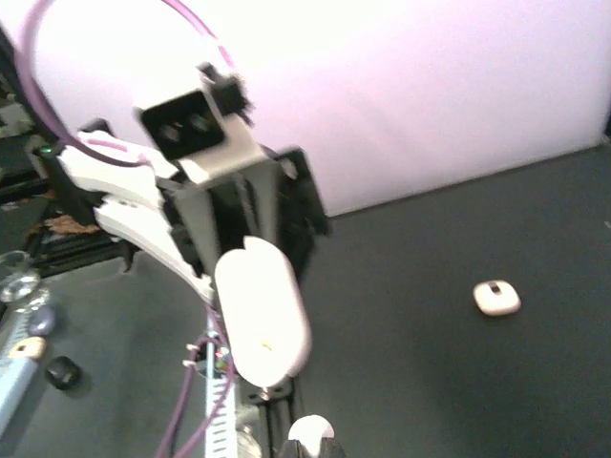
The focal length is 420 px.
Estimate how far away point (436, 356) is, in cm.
53.5
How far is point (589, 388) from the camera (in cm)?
46.3
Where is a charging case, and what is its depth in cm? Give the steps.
Pixel: (254, 277)
Edge pixels: (245, 237), (280, 382)
Apparent span = √((280 - 245)² + (382 - 237)²) = 149 px
Real span ≈ 7.1 cm
Depth = focal length × real span / apparent span = 420 × 7.1 / 149 = 20.0 cm
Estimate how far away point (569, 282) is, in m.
0.571
